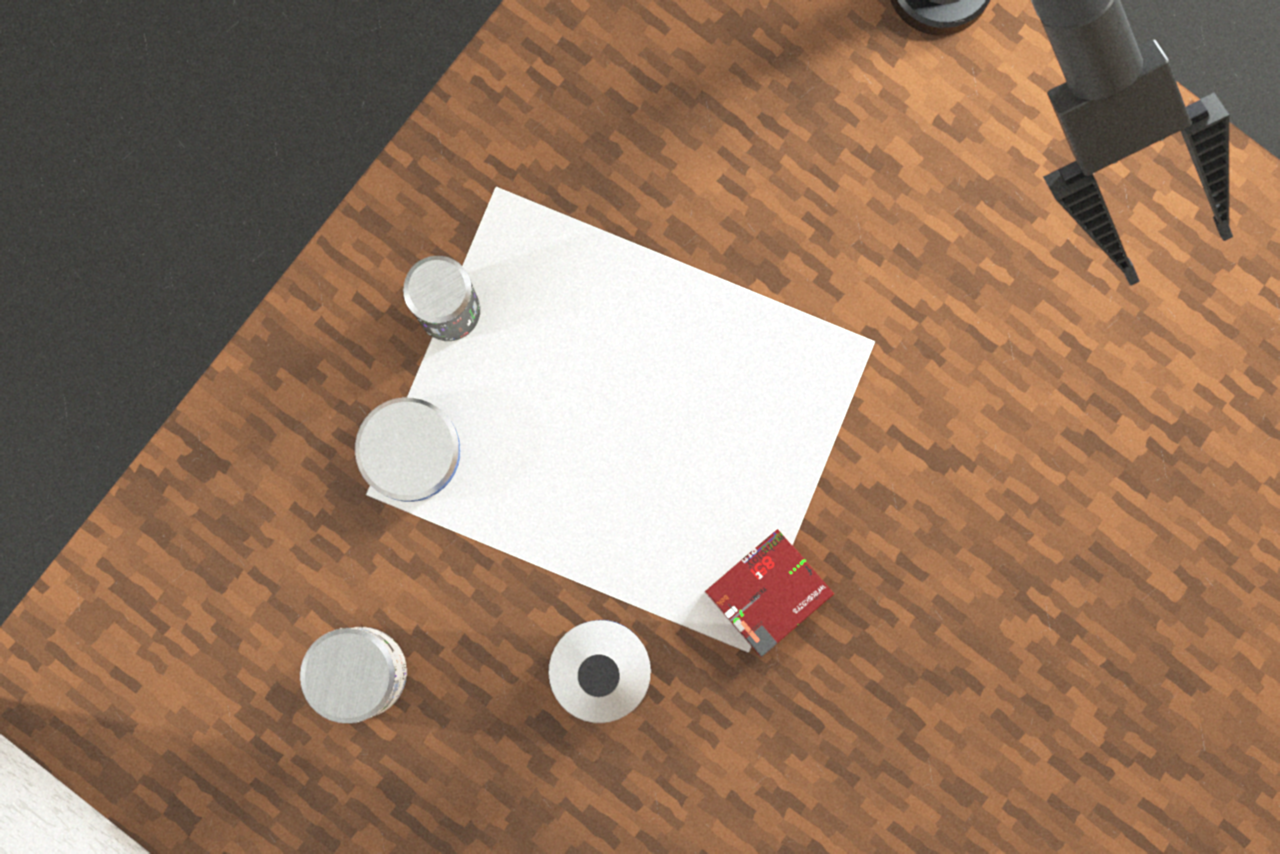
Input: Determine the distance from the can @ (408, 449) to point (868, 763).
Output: 1.5 feet
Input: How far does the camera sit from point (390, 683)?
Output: 6.0 feet
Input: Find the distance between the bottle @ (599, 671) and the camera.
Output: 5.4 feet
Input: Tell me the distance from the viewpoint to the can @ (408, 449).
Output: 6.3 feet
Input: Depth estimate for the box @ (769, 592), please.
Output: 6.3 feet
